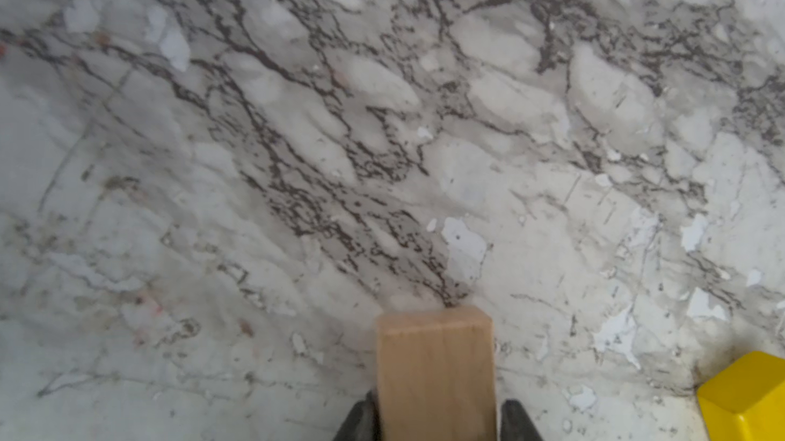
In gripper coordinates, the offset from the fingertips to the tan plank at (434, 350) is 1 mm to the right, 23 mm up and 1 mm back.
Compared with the fingertips, the yellow bar at (756, 399) sits off to the side by 102 mm to the right.
Along where the gripper points, the separation between its tips and the yellow bar at (756, 399) is 13 mm.
